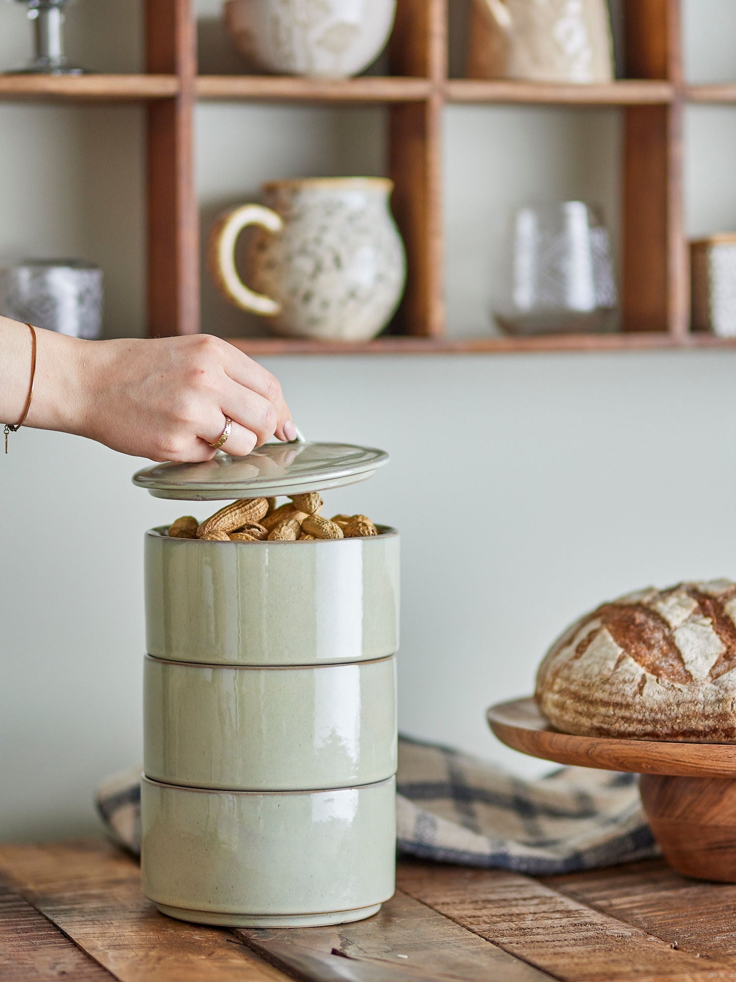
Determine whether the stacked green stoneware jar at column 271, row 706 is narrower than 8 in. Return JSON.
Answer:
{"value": true}
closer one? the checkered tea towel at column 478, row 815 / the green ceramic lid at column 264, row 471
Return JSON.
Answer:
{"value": "green ceramic lid"}
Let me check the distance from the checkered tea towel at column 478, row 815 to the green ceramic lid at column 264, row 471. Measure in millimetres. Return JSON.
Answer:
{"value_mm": 329}
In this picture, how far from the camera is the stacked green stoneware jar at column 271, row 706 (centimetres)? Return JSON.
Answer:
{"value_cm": 92.0}
